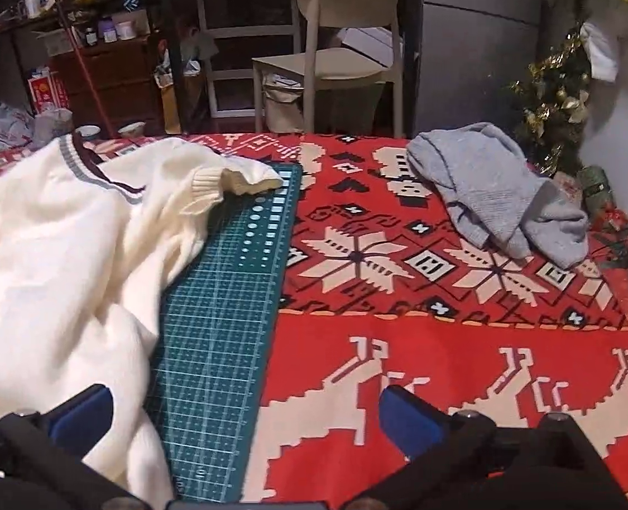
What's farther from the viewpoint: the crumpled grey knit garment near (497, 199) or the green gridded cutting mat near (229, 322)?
The crumpled grey knit garment.

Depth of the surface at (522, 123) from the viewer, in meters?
1.337 meters.

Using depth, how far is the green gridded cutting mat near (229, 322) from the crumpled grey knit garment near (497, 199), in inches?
10.7 inches.

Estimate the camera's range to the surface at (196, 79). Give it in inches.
66.6 inches.

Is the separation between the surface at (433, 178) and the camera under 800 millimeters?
Yep.

